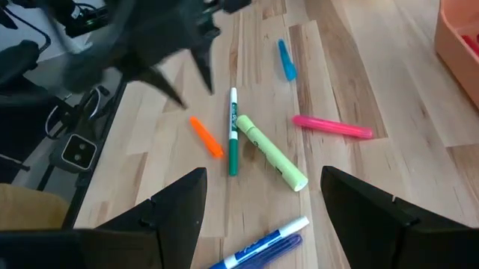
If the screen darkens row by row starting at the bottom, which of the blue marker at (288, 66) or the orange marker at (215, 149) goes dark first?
the orange marker
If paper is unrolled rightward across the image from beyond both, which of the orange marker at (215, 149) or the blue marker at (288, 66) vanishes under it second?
the blue marker
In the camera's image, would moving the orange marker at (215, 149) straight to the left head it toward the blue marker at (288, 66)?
no
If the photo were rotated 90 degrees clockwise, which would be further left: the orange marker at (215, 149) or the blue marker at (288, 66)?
the orange marker
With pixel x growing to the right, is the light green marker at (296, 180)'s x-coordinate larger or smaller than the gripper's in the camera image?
larger
